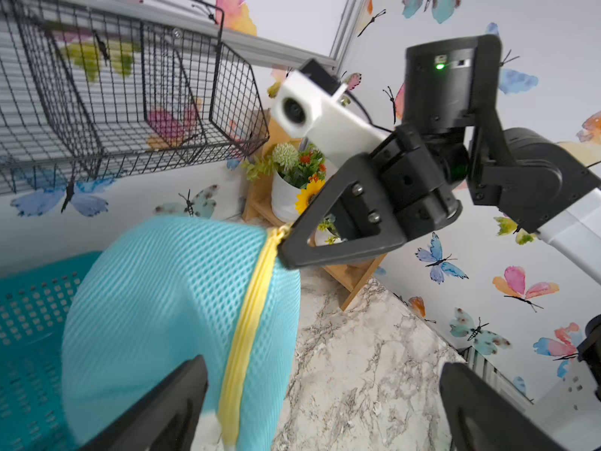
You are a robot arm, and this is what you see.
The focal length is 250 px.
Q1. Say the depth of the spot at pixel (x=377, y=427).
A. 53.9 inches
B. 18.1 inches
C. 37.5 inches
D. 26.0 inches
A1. B. 18.1 inches

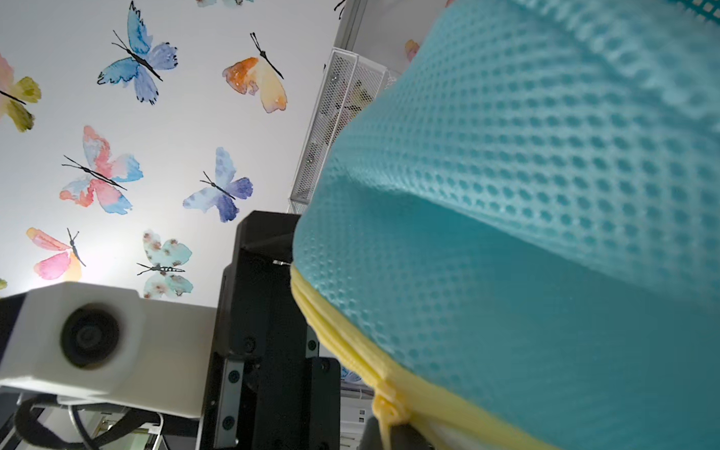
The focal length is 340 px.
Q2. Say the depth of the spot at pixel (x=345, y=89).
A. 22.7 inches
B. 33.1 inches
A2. A. 22.7 inches

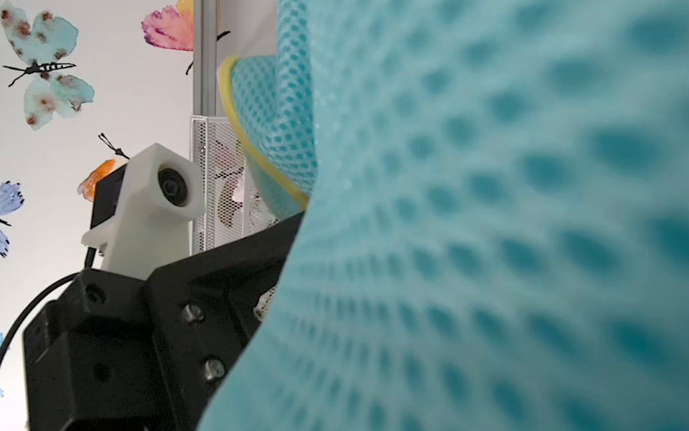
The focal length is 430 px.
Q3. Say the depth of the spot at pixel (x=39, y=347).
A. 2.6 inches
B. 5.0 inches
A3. B. 5.0 inches

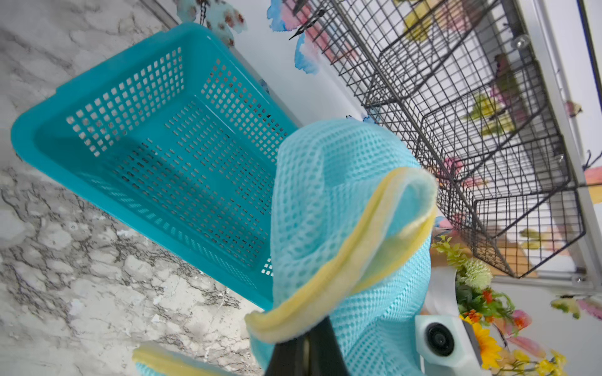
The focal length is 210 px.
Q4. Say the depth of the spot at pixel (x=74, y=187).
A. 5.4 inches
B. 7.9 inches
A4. B. 7.9 inches

